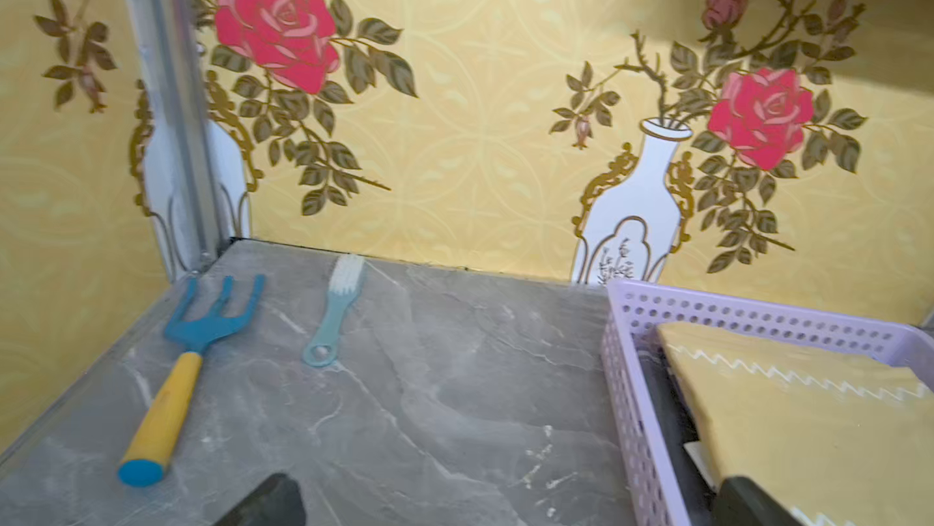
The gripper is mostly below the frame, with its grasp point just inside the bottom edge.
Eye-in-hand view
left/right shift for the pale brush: Left by 175 millimeters
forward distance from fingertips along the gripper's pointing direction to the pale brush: 327 millimeters
